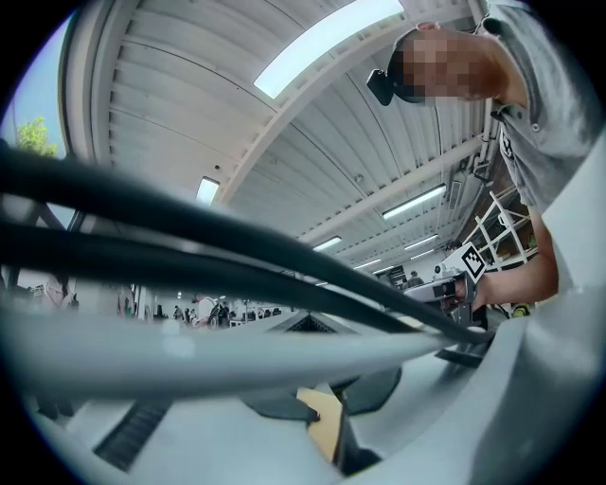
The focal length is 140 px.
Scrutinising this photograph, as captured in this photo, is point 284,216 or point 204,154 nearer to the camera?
point 204,154

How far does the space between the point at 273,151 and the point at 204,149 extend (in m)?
0.784

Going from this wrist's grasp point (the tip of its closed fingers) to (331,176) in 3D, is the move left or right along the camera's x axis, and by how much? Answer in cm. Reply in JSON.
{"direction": "right", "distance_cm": 37.3}

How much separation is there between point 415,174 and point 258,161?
7.782 feet

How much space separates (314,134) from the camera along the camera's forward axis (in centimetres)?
134.6

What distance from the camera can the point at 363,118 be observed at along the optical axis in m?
1.192

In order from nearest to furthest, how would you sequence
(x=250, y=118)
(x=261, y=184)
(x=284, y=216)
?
(x=250, y=118) → (x=261, y=184) → (x=284, y=216)

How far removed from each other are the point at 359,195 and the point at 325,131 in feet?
4.331

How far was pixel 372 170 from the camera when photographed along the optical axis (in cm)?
188.5

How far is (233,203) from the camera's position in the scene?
2.109 meters

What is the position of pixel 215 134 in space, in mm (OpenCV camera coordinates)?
(-934, -1120, 1130)

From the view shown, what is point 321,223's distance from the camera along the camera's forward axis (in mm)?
3010

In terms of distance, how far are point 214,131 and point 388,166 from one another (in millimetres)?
2278

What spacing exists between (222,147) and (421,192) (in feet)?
11.327

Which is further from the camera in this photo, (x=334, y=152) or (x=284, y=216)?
(x=284, y=216)

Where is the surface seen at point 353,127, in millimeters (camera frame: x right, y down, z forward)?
(536, -1281, 1290)

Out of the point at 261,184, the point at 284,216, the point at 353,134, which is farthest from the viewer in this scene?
the point at 284,216

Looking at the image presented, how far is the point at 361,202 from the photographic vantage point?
8.149 ft

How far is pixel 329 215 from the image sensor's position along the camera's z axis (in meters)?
2.793

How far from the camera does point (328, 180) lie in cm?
199.1

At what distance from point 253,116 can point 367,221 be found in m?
2.990

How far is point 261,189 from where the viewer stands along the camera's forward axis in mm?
1981

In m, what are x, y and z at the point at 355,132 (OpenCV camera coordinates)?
(0.573, -1.263, 1.345)

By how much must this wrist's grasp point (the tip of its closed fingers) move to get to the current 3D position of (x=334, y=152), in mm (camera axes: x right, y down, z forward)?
(357, -1169, 1481)

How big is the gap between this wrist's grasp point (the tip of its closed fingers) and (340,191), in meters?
2.366
